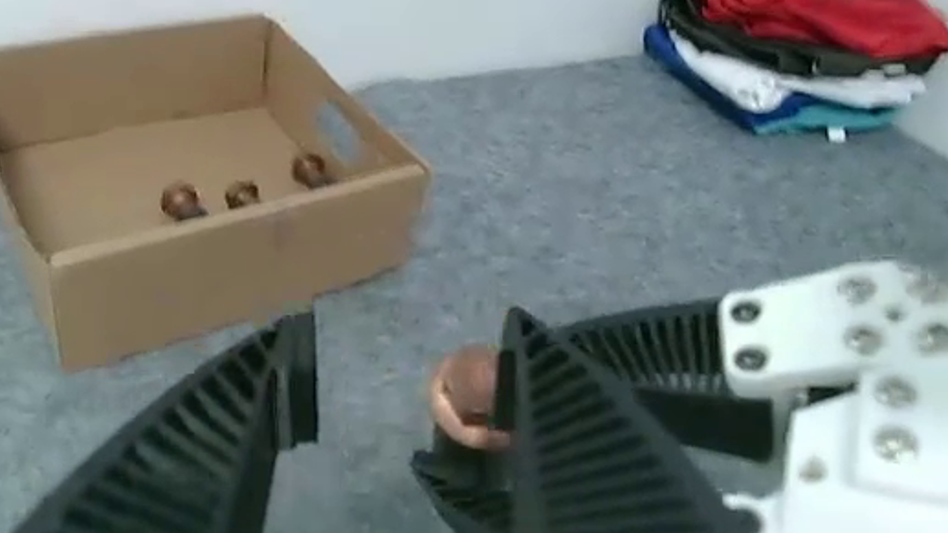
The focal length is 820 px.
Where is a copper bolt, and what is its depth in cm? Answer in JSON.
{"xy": [180, 206], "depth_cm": 45.5}
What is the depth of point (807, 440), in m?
0.139
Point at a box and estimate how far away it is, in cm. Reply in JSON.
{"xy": [87, 123], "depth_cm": 52.0}
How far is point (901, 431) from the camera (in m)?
0.130
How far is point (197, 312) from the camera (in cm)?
39.4
